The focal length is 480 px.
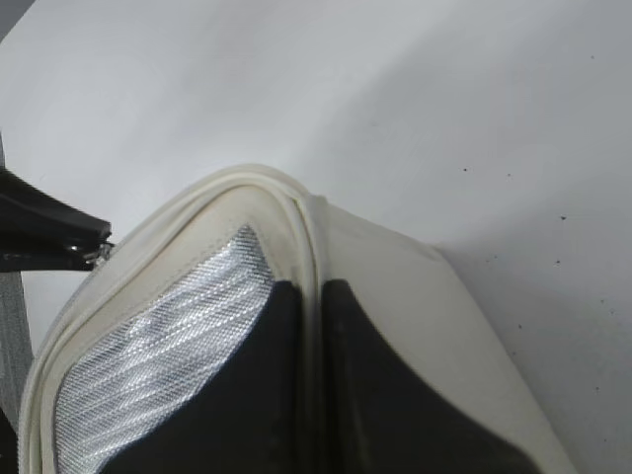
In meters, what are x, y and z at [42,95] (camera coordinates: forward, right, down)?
(0.484, -0.272, -0.123)

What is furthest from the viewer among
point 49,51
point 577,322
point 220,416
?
point 49,51

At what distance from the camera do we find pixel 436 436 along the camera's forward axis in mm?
61

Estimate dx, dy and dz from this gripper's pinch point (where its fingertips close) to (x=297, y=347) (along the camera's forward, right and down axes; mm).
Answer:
(-27, -3, -1)

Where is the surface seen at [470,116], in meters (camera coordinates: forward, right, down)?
(0.237, 0.074, -0.050)

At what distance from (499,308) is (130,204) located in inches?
10.91

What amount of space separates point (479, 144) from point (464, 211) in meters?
0.033

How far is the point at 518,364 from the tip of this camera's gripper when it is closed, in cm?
12.4

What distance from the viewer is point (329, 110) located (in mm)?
285

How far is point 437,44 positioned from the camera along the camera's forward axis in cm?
25.4

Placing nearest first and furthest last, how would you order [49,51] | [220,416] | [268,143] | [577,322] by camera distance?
[220,416]
[577,322]
[268,143]
[49,51]

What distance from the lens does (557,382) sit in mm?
195

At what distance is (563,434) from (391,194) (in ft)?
0.422

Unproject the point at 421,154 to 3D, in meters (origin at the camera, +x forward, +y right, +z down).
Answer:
(0.247, 0.053, -0.033)

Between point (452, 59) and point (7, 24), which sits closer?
point (452, 59)

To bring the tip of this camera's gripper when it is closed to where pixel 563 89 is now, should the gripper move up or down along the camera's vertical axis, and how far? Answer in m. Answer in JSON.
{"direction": "up", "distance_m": 0.083}

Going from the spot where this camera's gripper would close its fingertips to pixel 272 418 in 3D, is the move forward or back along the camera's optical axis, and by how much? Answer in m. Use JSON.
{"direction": "back", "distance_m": 0.055}

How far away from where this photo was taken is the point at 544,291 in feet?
0.670

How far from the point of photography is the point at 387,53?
0.887ft

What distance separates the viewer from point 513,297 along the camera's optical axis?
21.0cm

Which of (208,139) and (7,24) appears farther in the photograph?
(7,24)

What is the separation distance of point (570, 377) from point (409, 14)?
7.74 inches

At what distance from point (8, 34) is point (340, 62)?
18.67 inches

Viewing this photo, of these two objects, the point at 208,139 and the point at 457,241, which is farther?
the point at 208,139

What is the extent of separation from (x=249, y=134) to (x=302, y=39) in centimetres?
6.9

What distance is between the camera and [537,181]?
0.703ft

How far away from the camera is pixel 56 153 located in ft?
1.465
